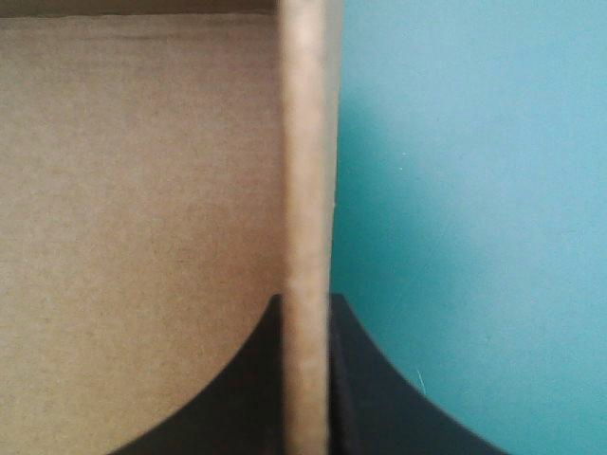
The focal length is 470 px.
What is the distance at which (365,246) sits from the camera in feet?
0.755

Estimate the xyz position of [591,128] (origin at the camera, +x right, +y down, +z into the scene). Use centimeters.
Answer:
(12.7, -3.4, 20.8)

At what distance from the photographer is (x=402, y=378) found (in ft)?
0.269

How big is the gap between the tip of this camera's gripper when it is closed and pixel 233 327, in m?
0.052

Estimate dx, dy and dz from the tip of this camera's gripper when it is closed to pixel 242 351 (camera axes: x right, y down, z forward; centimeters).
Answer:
(-1.3, -0.4, -3.3)

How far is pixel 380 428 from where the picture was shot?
0.215ft

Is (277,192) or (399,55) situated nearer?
(277,192)

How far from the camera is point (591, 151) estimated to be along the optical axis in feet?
0.685

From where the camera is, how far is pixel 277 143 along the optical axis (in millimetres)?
156

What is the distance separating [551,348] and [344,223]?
0.109 metres

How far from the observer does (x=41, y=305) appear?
0.563 feet

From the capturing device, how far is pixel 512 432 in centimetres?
21.9

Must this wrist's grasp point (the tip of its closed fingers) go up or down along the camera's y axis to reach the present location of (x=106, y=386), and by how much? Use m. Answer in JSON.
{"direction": "down", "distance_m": 0.034}

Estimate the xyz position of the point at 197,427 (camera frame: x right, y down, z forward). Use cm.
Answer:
(-1.4, 3.0, 6.5)

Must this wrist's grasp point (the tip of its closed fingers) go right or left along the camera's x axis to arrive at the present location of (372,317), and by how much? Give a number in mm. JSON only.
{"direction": "right", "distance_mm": 33}

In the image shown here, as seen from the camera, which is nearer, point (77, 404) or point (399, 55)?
point (77, 404)

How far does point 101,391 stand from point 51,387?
0.020m

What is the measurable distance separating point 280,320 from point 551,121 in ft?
0.564

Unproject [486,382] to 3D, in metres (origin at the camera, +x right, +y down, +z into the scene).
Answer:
(0.086, 0.083, 0.221)

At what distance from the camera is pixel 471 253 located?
22.0 cm

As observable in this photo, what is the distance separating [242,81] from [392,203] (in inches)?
4.09

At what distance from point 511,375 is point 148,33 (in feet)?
0.688

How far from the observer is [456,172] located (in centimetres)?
22.0

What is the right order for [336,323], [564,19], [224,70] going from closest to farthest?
1. [336,323]
2. [224,70]
3. [564,19]

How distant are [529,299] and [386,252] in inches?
2.64

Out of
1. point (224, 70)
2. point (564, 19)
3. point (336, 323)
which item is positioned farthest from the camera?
point (564, 19)

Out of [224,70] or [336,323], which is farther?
[224,70]
